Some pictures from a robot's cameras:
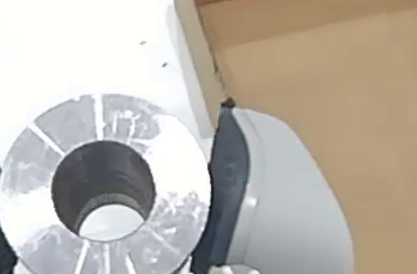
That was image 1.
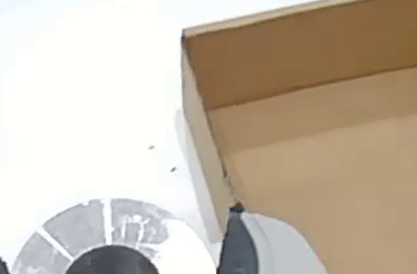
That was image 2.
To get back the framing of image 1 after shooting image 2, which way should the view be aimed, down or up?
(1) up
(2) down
(2) down
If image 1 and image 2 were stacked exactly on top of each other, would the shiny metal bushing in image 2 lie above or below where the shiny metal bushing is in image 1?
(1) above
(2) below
(2) below
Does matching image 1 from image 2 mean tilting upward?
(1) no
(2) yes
(1) no
